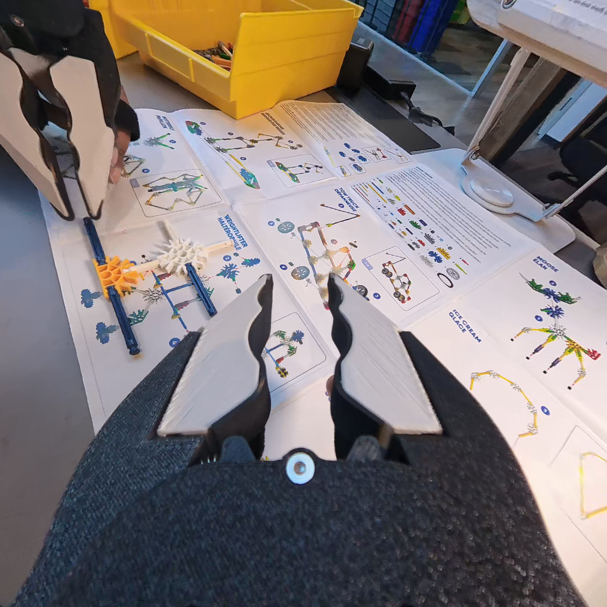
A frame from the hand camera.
What distance separates the yellow bin @ (279,59) from the camera in m? Format: JSON
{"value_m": 0.33}
What distance separates the build @ (180,254) from the camera in m? Format: JSON
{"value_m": 0.21}
What distance separates the spot at (193,566) from the camera in m? Format: JSON
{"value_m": 0.04}
What distance separates the spot at (197,272) from the camera in m? Format: JSON
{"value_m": 0.21}
